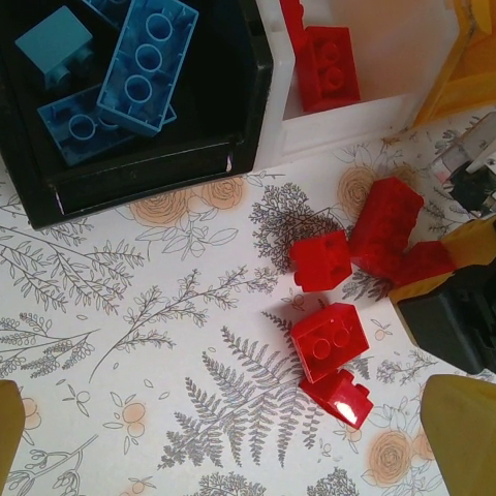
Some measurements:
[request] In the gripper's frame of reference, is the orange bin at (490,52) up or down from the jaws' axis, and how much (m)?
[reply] 0.074 up
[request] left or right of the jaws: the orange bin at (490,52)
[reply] right
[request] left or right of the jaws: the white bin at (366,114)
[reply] right
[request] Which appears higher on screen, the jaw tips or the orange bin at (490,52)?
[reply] the orange bin at (490,52)
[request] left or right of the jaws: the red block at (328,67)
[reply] right
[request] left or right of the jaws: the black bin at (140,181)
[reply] left
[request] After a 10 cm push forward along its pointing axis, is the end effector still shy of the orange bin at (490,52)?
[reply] yes
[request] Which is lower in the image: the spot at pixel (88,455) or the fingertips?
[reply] the spot at pixel (88,455)
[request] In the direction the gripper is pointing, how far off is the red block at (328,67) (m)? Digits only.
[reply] 0.213
